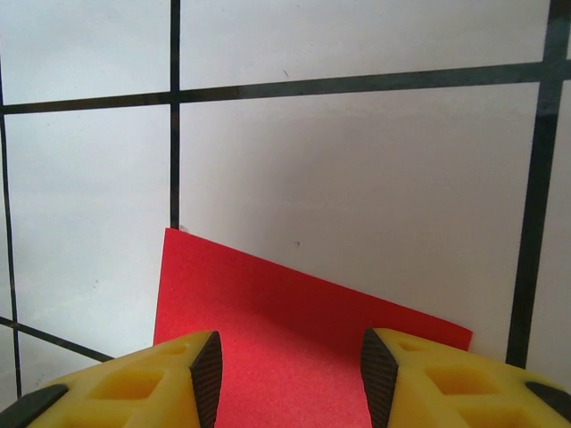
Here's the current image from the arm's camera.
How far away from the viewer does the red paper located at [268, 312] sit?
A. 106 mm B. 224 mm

A. 106 mm

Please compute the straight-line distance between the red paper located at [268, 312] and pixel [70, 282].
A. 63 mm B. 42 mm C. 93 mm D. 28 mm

C. 93 mm

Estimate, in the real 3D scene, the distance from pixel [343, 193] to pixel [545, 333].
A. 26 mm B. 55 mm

B. 55 mm

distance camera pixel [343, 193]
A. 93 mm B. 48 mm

A. 93 mm

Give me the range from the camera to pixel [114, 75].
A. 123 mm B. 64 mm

A. 123 mm

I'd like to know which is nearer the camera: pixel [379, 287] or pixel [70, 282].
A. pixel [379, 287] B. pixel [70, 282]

A. pixel [379, 287]

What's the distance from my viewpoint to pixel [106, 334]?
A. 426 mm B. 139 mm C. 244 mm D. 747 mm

B. 139 mm

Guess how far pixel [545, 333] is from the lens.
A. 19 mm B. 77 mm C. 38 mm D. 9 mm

B. 77 mm

